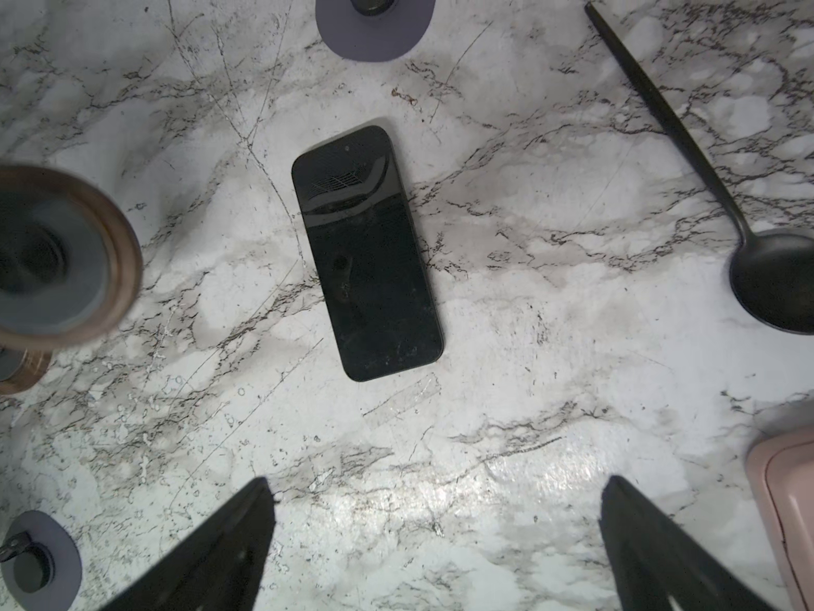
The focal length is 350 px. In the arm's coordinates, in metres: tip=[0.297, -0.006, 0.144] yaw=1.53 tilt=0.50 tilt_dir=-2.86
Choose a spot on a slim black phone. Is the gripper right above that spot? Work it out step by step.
Slim black phone: pixel (347, 181)
Spot straight below the gripper: (466, 384)
Gap right in the image ≈ -0.075 m
Gap up in the image ≈ 0.123 m
Image right, in the arm's axes = (cos(yaw), sin(yaw)) = (cos(1.53), sin(1.53)) = (0.041, 0.999)
Image up, in the arm's axes = (-sin(yaw), cos(yaw)) = (-0.999, 0.041)
Move = gap right * image right + gap up * image up = -0.075 * (0.041, 0.999) + 0.123 * (-0.999, 0.041) = (-0.126, -0.070) m
Goal = tip + move = (0.297, -0.006) + (-0.126, -0.070) = (0.171, -0.076) m
Length of the move = sqrt((-0.126)^2 + (-0.070)^2) = 0.144 m
Lined up (within 0.02 m)? 0.144 >= 0.02, so no
